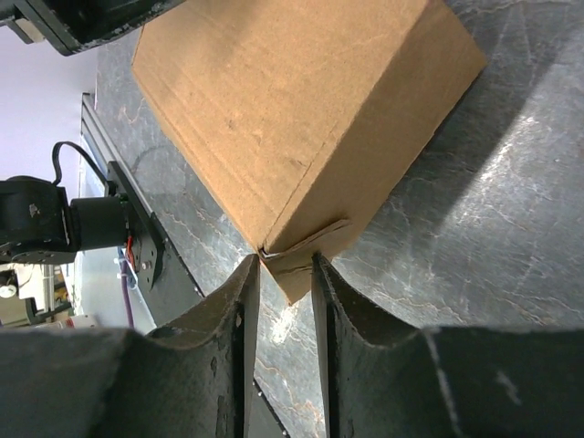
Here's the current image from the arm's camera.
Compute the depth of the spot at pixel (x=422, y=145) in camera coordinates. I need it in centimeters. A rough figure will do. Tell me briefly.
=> About 14cm from the camera.
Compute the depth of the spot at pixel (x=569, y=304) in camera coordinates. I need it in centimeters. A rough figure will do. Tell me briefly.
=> About 12cm from the camera.
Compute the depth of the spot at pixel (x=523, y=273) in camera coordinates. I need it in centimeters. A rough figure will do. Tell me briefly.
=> About 13cm from the camera.
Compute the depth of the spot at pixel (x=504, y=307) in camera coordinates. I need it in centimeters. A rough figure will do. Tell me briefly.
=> About 13cm from the camera.
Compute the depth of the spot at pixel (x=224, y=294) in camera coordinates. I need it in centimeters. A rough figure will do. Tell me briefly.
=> About 10cm from the camera.
